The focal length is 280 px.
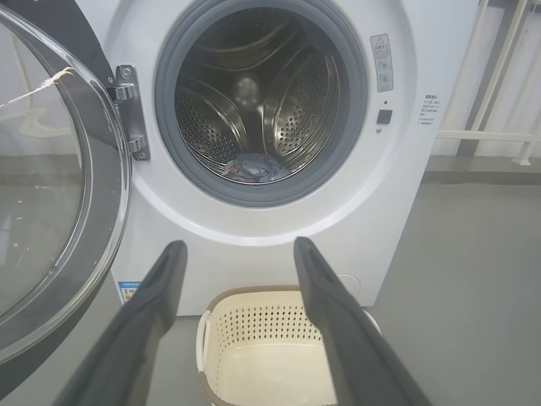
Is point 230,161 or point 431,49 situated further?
point 230,161

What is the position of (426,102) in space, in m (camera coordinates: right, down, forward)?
(0.238, -0.153, 0.430)

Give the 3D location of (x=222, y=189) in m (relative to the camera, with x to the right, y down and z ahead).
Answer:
(-0.083, -0.023, 0.474)

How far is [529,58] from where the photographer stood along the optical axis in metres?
1.234

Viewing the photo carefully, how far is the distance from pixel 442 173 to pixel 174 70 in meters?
1.320

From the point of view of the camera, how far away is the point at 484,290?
0.730m

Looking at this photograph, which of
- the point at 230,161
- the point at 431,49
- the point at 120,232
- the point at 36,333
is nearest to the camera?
the point at 36,333

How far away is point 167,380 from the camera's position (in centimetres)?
48.4

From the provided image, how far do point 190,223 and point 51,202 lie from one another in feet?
0.797

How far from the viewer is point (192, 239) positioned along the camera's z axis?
19.21 inches

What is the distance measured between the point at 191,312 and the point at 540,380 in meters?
0.689

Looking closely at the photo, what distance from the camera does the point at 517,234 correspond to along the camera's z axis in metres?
0.958

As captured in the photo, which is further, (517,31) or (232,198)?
(517,31)

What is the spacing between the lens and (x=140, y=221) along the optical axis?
45.4 centimetres

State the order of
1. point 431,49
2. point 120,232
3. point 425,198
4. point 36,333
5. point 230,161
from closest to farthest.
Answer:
point 36,333
point 120,232
point 431,49
point 230,161
point 425,198

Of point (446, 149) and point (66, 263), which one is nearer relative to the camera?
point (66, 263)

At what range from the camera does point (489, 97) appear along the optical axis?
130.0 centimetres

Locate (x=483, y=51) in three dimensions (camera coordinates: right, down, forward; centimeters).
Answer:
(93.4, -66.3, 121.9)

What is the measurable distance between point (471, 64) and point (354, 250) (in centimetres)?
120.7

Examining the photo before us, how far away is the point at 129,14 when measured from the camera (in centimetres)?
31.6

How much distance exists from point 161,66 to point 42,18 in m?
0.155

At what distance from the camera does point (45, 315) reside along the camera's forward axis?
7.88 inches

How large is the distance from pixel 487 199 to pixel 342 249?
97.3 centimetres
